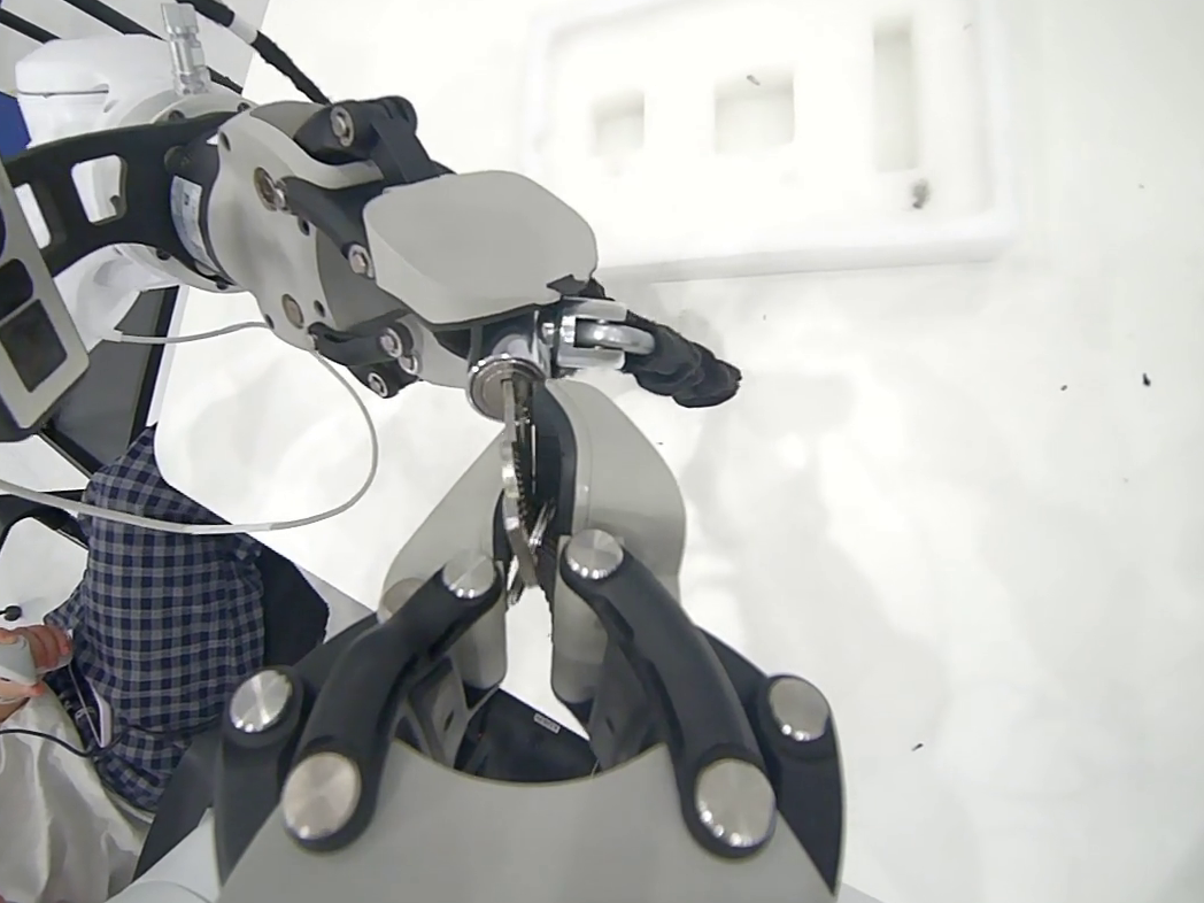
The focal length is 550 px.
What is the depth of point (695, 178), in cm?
36.6
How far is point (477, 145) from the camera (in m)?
0.466
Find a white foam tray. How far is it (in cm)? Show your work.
Pixel: (776, 99)
Edge pixels: (524, 120), (1008, 85)
Apparent size = √((1008 - 524)² + (120 - 85)²) = 485 px
True size ≈ 30.9 cm
Distance from the camera = focal length · true size / apparent size = 550 · 30.9 / 485 = 35.0 cm
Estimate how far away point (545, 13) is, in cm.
40.3
